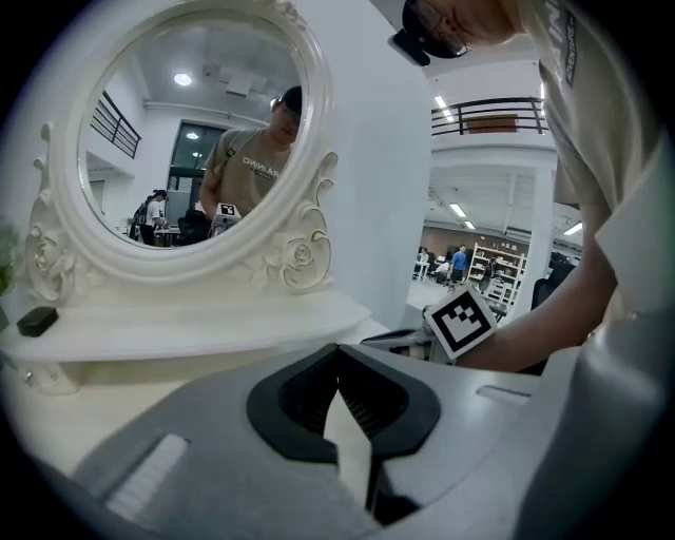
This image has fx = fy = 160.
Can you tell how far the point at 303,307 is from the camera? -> 31.9 cm.
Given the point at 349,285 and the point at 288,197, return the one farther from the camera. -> The point at 349,285.
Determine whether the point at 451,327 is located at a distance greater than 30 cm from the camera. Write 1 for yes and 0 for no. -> 0
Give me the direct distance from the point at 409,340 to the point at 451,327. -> 6.8 cm.
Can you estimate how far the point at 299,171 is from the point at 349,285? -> 35.4 cm.
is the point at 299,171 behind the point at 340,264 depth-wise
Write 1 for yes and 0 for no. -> 0
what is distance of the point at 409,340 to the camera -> 21.4 cm.
